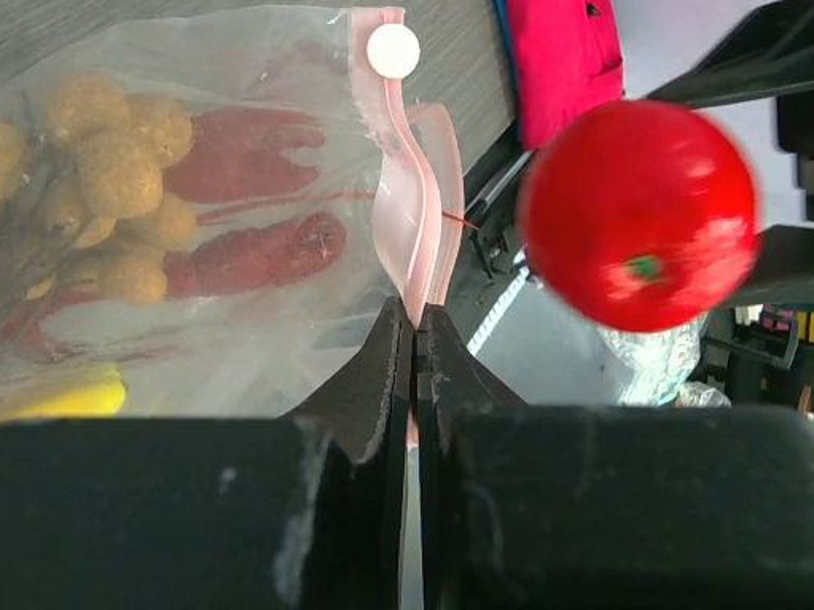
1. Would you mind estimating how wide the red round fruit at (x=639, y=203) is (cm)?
7.3 cm
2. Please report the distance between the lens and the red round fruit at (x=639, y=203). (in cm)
17.8 cm
